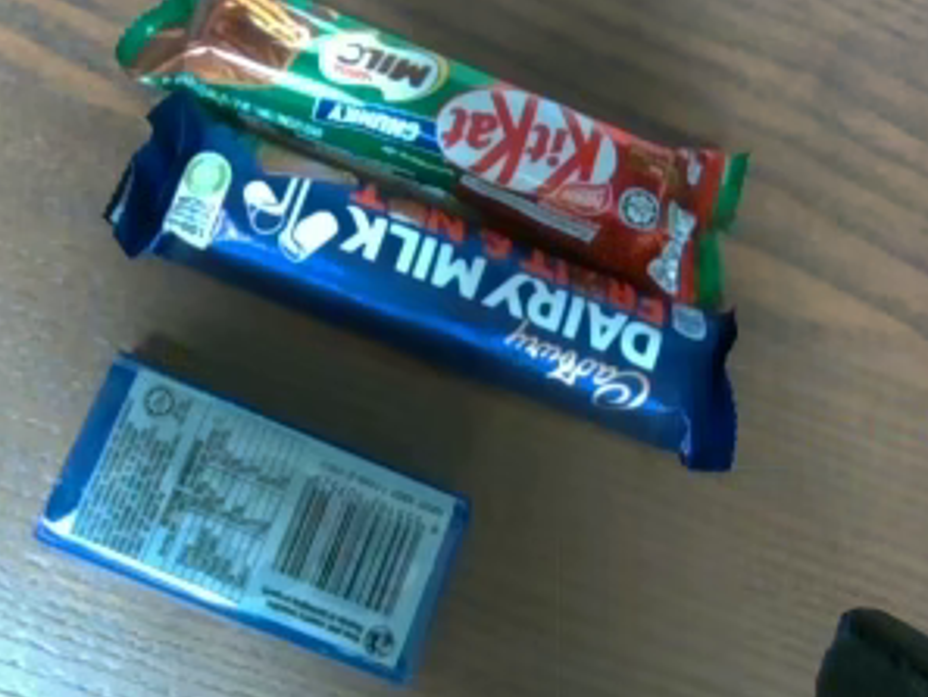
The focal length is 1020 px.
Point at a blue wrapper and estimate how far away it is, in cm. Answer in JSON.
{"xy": [245, 210], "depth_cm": 21.2}
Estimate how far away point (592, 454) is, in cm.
23.1
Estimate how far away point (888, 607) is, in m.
0.236
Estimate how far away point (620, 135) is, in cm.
22.5
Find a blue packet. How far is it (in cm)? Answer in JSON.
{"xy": [207, 501], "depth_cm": 19.4}
